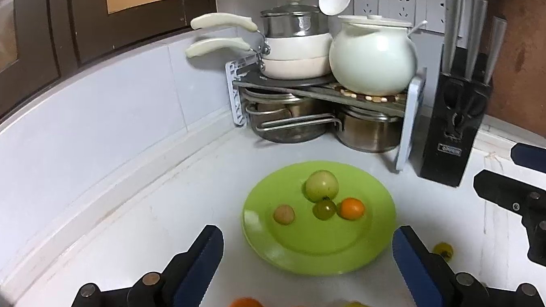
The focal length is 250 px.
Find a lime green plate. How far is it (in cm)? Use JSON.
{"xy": [310, 251], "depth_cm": 30.8}
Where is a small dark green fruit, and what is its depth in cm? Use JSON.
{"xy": [324, 209], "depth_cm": 34.5}
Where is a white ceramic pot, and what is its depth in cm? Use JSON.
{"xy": [372, 57], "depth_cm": 34.6}
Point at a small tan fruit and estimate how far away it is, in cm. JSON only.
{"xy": [284, 214], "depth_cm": 34.0}
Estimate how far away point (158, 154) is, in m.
0.440
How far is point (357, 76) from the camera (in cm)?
37.5
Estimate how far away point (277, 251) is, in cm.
29.9
